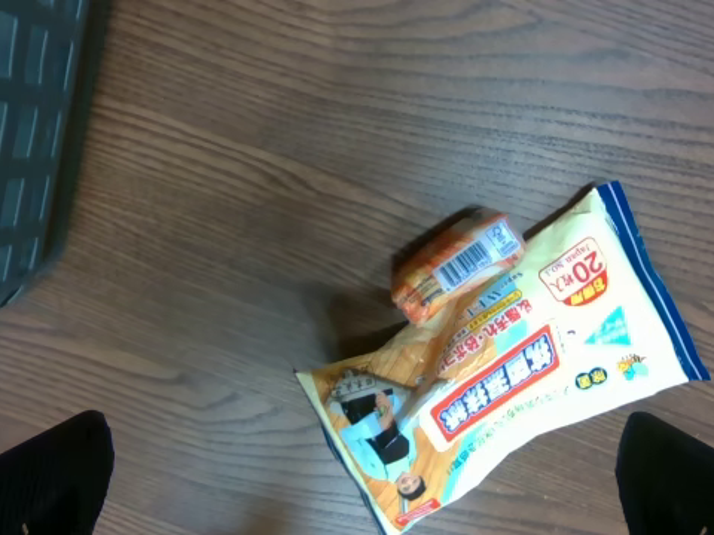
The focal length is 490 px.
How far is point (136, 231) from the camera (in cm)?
31.6
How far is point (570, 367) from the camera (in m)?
0.294
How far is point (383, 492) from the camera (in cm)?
28.4
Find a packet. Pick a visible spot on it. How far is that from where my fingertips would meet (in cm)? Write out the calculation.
Where the fingertips would meet: pixel (351, 439), depth ~ 9.5 cm
Packet: pixel (560, 342), depth ~ 28.3 cm
Ahead = object depth - fingertip depth = 28.3 - 9.5 = 18.8 cm
Right of the fingertips ~ 12.1 cm
Down from the fingertips ~ 1.0 cm
Distance = sqrt(ahead**2 + right**2 + down**2) = sqrt(18.8**2 + 12.1**2 + 1.0**2) = 22.4 cm
